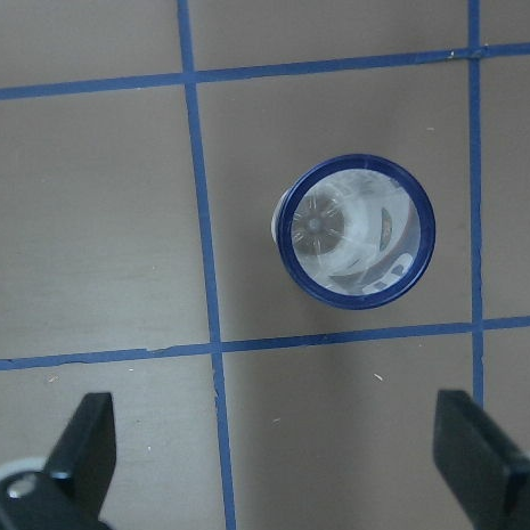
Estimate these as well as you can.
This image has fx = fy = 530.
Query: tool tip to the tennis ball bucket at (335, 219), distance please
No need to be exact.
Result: Around 0.33 m to the tennis ball bucket at (335, 219).
